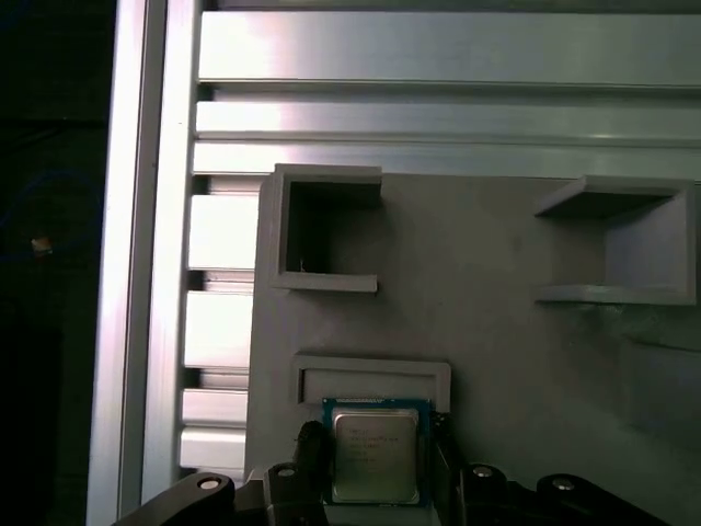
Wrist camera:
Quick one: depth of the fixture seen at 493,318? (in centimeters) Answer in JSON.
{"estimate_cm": 16.7}
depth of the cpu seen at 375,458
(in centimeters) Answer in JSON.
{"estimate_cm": 14.4}
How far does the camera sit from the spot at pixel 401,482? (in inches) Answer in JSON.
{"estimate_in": 5.7}
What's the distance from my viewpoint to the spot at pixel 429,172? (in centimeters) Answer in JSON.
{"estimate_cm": 17.8}
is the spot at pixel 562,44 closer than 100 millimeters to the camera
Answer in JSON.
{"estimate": false}
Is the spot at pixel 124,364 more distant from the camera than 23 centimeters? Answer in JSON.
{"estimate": false}
